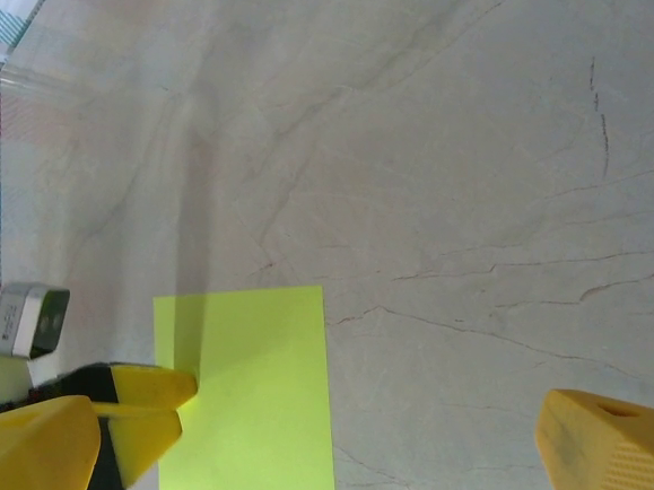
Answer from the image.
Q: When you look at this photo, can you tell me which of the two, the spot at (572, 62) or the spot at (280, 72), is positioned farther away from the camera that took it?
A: spot at (280, 72)
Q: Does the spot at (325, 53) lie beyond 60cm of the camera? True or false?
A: false
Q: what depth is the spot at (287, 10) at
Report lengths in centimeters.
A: 28
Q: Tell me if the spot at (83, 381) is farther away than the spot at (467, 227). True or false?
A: true
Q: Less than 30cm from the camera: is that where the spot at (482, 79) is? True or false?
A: true
